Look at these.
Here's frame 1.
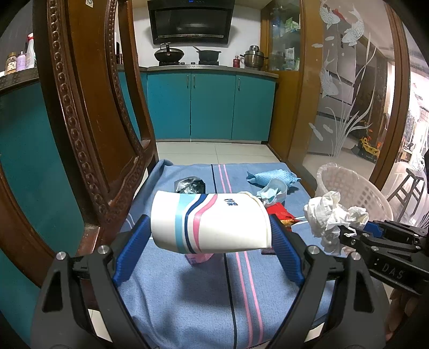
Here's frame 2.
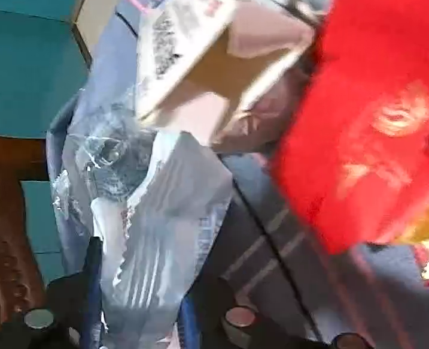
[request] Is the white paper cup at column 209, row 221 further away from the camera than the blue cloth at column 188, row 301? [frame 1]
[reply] No.
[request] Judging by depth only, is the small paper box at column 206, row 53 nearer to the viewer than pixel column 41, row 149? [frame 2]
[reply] Yes.
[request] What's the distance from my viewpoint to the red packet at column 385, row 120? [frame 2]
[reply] I'd estimate 67 mm.
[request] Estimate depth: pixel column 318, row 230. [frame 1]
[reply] About 129 mm from the camera.
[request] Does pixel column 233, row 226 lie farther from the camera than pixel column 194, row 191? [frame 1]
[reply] No.
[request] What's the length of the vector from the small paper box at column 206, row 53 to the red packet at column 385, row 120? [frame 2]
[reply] The distance is about 44 mm.
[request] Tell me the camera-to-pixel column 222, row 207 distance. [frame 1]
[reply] Somewhere near 118 mm.
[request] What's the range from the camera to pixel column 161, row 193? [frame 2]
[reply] Depth: 91 mm.
